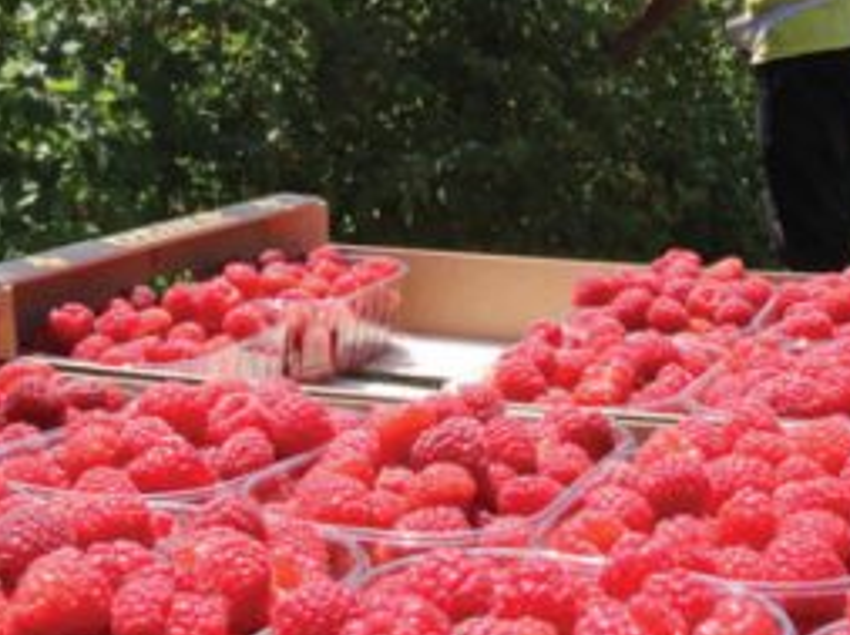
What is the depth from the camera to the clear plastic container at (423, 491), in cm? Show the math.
Edge pixels: (257, 491), (634, 443)
Actual span across the view ≈ 10.7 cm
Apparent span = √((634 - 257)² + (491 - 443)²) = 380 px
Focal length ≈ 1320 px
Depth = focal length × actual span / apparent span = 1320 × 10.7 / 380 = 37.2 cm
